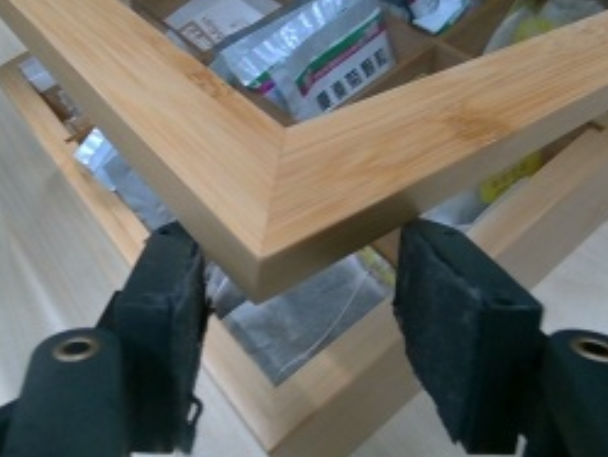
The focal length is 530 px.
Which is further off, the surface at (548, 67) or the surface at (189, 309)? Answer: surface at (548, 67)
Find the real distance, not the image one, between the surface at (164, 282) and the surface at (548, 67). [centimeters] Roughly is fine. Answer: 12
Tell me the distance between the surface at (472, 416) and the surface at (218, 406). [centimeters] Roughly is fine. Answer: 16
